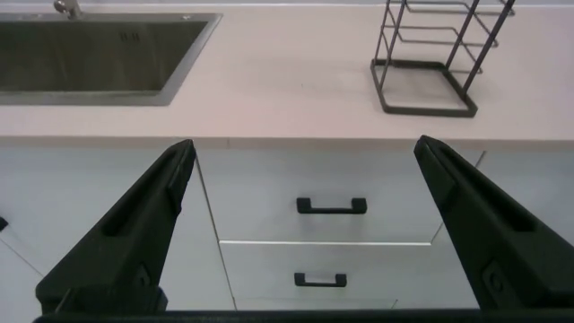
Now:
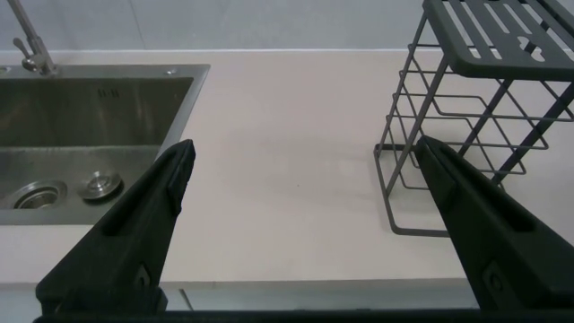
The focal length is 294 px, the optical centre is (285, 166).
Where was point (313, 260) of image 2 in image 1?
[313, 126]
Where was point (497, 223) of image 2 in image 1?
on the gripper
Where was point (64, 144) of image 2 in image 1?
[85, 88]
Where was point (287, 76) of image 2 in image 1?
[292, 22]
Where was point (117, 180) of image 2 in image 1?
hidden
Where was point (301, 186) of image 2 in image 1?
[304, 85]
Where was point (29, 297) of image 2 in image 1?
[68, 150]
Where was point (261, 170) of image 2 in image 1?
[268, 76]
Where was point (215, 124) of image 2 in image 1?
[227, 49]
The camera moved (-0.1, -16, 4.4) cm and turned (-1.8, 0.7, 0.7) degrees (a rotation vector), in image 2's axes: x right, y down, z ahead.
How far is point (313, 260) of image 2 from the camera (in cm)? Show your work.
Match in image 1: (313, 126)
Lens distortion: small
Corrected for the turn = (313, 126) rotated by (1.8, -0.7, -0.7) degrees = (309, 116)
Parallax in y = 116 - 260 = -144 px
Pixels from centre = 116 - 166 = -50 px
Depth = (focal length · move down - pixels from centre · move ahead) / parallax = (294 · (-16) - (-50) · 4.4) / (-144) = (-4704 - (-220)) / (-144) = -4484 / (-144) = 31.1 cm
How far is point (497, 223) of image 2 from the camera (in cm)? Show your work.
Match in image 1: it moves with the camera, so can't triangulate
Depth by eye ≈ 8.1 cm
